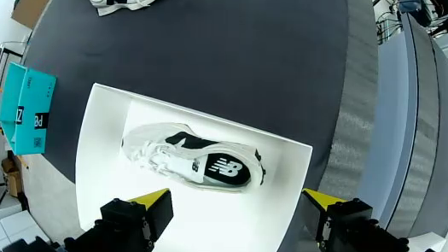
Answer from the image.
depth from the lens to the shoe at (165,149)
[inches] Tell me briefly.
Estimated at 11 inches.
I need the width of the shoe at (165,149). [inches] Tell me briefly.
roughly 3 inches
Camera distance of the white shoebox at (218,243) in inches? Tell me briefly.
Looks like 14 inches.
